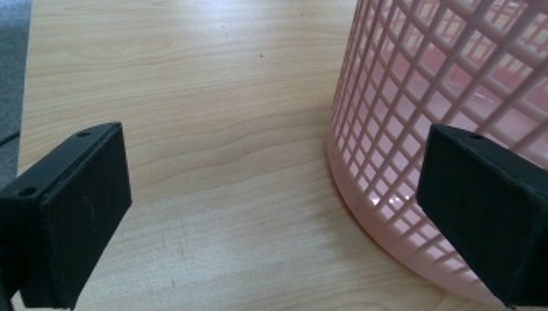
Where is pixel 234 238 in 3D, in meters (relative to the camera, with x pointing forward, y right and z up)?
(0.203, -0.023, -0.047)

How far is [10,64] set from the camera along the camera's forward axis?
1.111 metres

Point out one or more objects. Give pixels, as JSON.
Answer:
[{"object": "basket", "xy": [470, 105]}]

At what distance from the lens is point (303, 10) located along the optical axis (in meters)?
0.350

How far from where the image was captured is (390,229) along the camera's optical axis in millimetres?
197

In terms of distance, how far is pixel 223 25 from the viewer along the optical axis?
31.6 cm

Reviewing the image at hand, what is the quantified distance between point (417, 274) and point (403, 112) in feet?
0.311

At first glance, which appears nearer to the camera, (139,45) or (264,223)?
(264,223)

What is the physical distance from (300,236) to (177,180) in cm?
8.2

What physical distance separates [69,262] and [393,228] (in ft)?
0.538

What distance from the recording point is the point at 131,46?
28.2 centimetres

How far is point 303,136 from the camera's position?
0.255 metres

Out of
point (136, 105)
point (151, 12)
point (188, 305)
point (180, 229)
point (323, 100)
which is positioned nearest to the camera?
point (188, 305)

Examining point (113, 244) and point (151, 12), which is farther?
point (151, 12)

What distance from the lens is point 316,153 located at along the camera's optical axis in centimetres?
24.8

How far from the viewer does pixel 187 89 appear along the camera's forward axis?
26.3 centimetres

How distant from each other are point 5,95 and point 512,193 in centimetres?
131.9

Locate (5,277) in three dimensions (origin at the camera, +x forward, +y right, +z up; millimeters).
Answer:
(62, -49, -22)
